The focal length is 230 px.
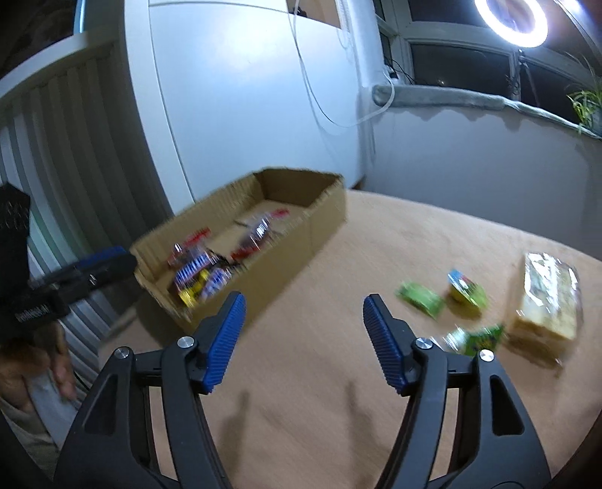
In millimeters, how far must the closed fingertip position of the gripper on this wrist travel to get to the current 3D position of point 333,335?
73

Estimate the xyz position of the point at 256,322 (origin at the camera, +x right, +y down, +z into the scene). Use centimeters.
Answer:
(-4.2, 7.9, 20.3)

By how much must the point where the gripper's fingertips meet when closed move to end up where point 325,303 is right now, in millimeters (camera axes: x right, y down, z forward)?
(20, 25, 82)

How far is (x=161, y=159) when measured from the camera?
0.807ft

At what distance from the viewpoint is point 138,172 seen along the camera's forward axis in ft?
1.04

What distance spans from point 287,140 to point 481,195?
0.61 meters

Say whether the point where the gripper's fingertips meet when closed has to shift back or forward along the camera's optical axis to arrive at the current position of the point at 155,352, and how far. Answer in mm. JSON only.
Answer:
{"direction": "back", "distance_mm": 62}

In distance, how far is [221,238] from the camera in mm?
331

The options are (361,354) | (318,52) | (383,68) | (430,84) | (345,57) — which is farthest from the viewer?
(430,84)

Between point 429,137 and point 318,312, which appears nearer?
point 318,312

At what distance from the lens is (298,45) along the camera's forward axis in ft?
1.24

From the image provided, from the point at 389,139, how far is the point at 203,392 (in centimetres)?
78.6

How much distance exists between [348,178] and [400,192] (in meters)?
0.21

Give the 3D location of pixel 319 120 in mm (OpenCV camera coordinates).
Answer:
(41, -282, 508)

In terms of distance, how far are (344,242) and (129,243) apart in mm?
378

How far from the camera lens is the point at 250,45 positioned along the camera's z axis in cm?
29.3

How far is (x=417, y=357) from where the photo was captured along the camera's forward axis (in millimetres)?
67

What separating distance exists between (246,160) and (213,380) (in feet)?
1.20

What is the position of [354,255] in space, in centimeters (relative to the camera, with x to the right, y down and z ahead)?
(6.0, 2.0, 26.1)

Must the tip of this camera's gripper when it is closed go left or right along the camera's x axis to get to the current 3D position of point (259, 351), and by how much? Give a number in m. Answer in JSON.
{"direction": "left", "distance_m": 0.038}

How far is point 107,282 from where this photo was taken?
114 millimetres

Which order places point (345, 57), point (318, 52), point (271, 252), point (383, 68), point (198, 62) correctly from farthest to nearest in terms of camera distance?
point (383, 68)
point (345, 57)
point (318, 52)
point (198, 62)
point (271, 252)

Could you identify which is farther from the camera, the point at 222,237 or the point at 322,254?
the point at 222,237

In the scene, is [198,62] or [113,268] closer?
[113,268]

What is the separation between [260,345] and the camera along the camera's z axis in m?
0.18

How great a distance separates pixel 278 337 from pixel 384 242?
16.9cm

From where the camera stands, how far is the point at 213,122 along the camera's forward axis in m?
0.30
